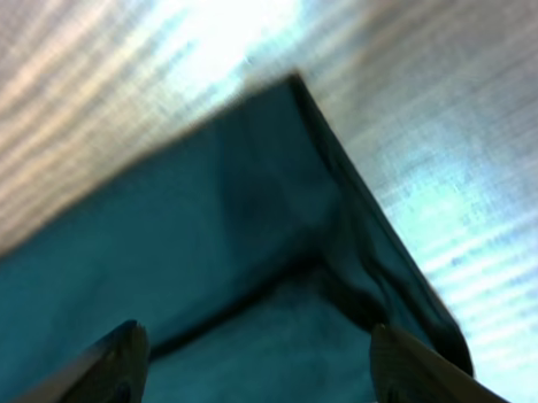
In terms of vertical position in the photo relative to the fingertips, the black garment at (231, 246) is further up.
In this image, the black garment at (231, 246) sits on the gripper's left.
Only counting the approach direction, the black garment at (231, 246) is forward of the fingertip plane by 2.9 in.
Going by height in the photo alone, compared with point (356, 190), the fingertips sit lower.
